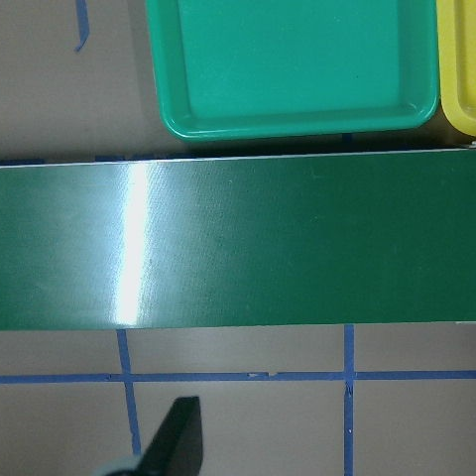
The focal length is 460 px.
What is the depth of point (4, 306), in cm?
42.1
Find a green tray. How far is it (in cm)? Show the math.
Position in the image: (248, 68)
Endpoints: (155, 70), (437, 70)
Size in the image = 437 - 155 = 282 px
Actual size ≈ 25.0 cm
Distance = focal length * actual size / size in the image = 460 * 25.0 / 282 = 40.8 cm
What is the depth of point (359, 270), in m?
0.40
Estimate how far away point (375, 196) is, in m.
0.38
